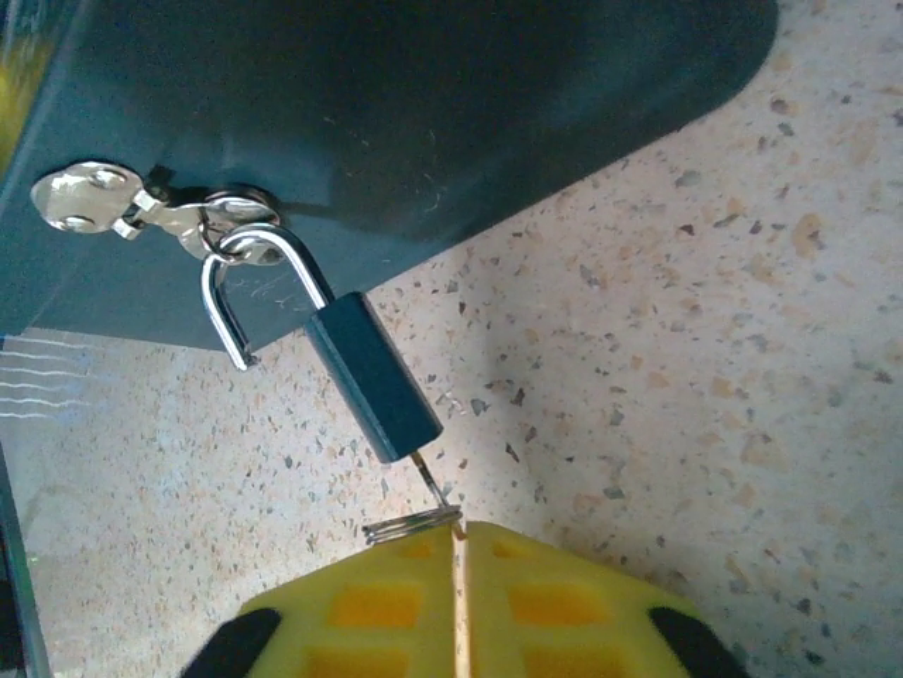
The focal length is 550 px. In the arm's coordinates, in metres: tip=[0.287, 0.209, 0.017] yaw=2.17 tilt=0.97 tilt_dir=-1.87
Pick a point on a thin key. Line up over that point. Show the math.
Thin key: at (433, 488)
Spot straight below the gripper: (501, 544)
Offset right in the image ≈ -0.011 m
Offset up in the image ≈ 0.010 m
Image right, in the arm's axes = (cos(yaw), sin(yaw)) = (cos(2.17), sin(2.17)) = (-0.564, 0.826)
Image up, in the arm's axes = (-sin(yaw), cos(yaw)) = (-0.826, -0.564)
Move = offset right × image right + offset up × image up = -0.011 × (-0.564, 0.826) + 0.010 × (-0.826, -0.564) = (-0.002, -0.015) m
New position = tip + move = (0.287, 0.209) + (-0.002, -0.015) = (0.285, 0.194) m
Distance to move = √((-0.002)² + (-0.015)²) = 0.015 m
Lined up before the move (within 0.02 m)? 0.015 < 0.02, so yes
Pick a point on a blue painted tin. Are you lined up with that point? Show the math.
Blue painted tin: at (425, 113)
Spot straight below the gripper: (501, 544)
Offset right in the image ≈ 0.016 m (measured parallel to the ground, though from here the point appears left of the landing spot)
Offset up in the image ≈ 0.064 m
Image right, in the arm's axes = (cos(yaw), sin(yaw)) = (cos(2.17), sin(2.17)) = (-0.564, 0.826)
Image up, in the arm's axes = (-sin(yaw), cos(yaw)) = (-0.826, -0.564)
Move = offset right × image right + offset up × image up = 0.016 × (-0.564, 0.826) + 0.064 × (-0.826, -0.564) = (-0.062, -0.023) m
New position = tip + move = (0.287, 0.209) + (-0.062, -0.023) = (0.225, 0.186) m
Distance to move = √((-0.062)² + (-0.023)²) = 0.066 m
Lined up (within 0.02 m)? 0.066 ≥ 0.02, so no
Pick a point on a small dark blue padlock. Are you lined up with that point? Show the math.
Small dark blue padlock: at (373, 373)
Spot straight below the gripper: (501, 544)
Offset right in the image ≈ 0.000 m
Offset up in the image ≈ 0.028 m
Image right, in the arm's axes = (cos(yaw), sin(yaw)) = (cos(2.17), sin(2.17)) = (-0.564, 0.826)
Image up, in the arm's axes = (-sin(yaw), cos(yaw)) = (-0.826, -0.564)
Move = offset right × image right + offset up × image up = 0.000 × (-0.564, 0.826) + 0.028 × (-0.826, -0.564) = (-0.023, -0.016) m
New position = tip + move = (0.287, 0.209) + (-0.023, -0.016) = (0.264, 0.193) m
Distance to move = √((-0.023)² + (-0.016)²) = 0.028 m
Lined up (within 0.02 m)? 0.028 ≥ 0.02, so no
